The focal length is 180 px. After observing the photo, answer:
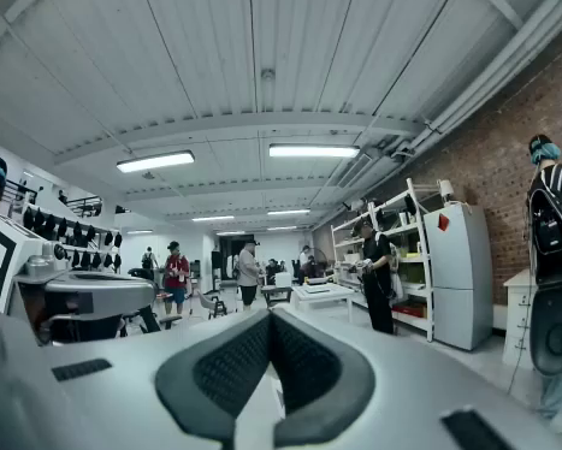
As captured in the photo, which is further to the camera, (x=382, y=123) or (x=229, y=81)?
(x=382, y=123)

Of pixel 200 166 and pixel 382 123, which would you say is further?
pixel 200 166

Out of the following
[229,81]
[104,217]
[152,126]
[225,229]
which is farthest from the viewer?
[225,229]

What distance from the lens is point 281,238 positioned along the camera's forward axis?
5015 mm

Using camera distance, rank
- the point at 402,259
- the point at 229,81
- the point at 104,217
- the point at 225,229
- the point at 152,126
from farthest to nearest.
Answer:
the point at 225,229 → the point at 104,217 → the point at 402,259 → the point at 152,126 → the point at 229,81

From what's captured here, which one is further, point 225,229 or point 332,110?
point 225,229

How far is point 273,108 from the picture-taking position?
1.89 meters

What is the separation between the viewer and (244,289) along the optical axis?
10.765ft

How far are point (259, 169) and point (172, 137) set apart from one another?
1.70 metres

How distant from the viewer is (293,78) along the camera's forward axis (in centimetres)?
150.0

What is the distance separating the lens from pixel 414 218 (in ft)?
6.57

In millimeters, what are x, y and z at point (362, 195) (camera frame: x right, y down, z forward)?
(1936, -688, 4071)

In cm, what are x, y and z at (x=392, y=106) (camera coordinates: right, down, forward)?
(143.5, -148.8, 185.2)

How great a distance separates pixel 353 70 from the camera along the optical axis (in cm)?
139.7

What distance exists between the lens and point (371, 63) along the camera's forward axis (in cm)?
129.2

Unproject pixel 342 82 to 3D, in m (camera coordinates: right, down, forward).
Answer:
(0.656, -1.481, 1.551)

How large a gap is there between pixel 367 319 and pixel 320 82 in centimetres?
347.1

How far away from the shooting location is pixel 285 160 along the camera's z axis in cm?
309.2

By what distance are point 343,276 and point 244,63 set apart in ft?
14.17

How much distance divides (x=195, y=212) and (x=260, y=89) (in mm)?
3979

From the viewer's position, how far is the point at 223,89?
152.8cm

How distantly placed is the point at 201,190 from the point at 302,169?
217.5 cm

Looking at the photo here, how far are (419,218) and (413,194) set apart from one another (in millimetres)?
297
